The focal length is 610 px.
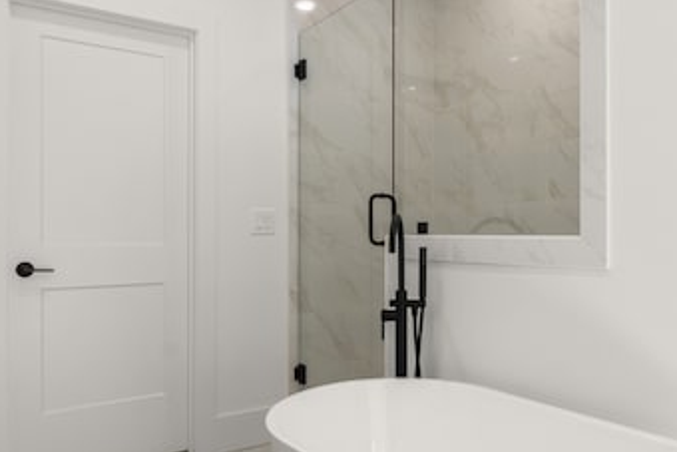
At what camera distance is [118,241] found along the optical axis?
9.19 feet

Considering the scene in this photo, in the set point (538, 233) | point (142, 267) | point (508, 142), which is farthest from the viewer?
point (142, 267)

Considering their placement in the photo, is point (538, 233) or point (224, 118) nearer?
point (538, 233)

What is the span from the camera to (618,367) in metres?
1.55

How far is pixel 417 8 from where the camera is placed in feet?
9.66

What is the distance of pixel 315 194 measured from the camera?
312 cm

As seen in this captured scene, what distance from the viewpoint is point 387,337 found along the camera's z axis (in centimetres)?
237

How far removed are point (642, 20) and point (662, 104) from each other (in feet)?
0.75

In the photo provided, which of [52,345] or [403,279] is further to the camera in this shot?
[52,345]

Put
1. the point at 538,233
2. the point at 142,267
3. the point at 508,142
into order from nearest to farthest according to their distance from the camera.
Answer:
the point at 538,233 < the point at 508,142 < the point at 142,267

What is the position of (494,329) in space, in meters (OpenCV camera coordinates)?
(0.50, 0.33, 1.92)

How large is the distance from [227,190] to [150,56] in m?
0.70

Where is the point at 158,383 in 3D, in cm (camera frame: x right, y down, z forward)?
(-82, 73, 290)

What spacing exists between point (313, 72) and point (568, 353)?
1.98m

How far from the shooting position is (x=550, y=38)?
2310 millimetres

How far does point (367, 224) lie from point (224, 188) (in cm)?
71

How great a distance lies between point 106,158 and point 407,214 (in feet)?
4.38

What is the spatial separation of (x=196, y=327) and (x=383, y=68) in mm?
1480

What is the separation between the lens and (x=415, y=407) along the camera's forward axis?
1846 millimetres

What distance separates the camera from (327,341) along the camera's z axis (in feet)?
9.98

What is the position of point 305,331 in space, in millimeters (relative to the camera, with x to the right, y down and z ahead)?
(-161, 546, 3182)

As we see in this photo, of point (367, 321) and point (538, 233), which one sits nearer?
point (538, 233)

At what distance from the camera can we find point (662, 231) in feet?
4.78
